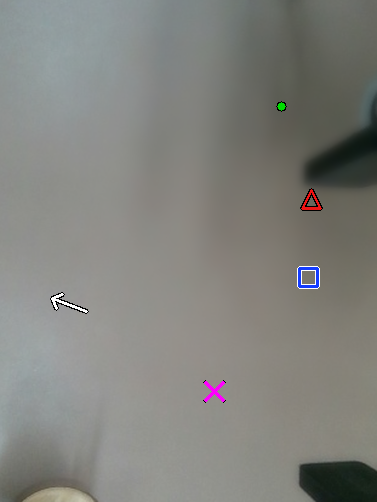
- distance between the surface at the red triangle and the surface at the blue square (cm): 10.6
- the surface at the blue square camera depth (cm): 65.7
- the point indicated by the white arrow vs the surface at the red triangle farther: surface at the red triangle
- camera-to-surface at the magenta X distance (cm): 61.7
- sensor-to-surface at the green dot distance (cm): 66.0
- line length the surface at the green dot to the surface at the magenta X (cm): 39.2
